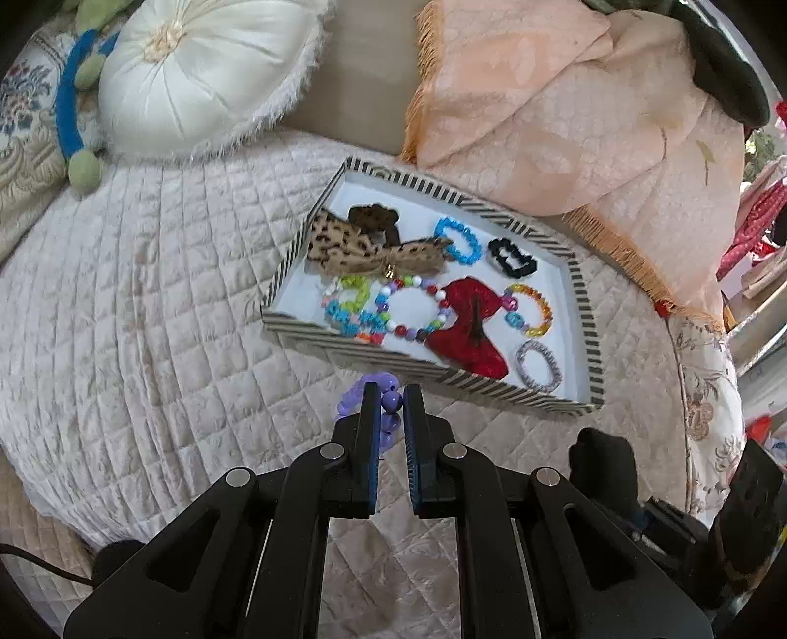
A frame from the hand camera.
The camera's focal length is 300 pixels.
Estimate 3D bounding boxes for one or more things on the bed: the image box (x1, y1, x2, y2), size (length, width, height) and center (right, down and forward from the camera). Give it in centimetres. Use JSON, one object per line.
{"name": "striped white box", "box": [261, 157, 604, 414], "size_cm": [35.5, 24.5, 3.6], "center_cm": [7.3, -4.6, 30.1]}

